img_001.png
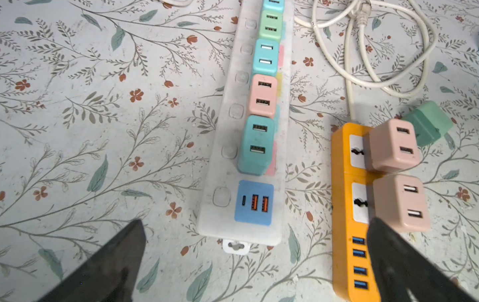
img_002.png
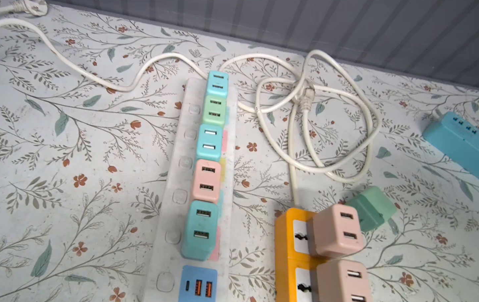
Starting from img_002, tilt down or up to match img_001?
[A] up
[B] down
B
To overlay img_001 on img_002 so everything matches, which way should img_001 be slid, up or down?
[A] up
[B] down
B
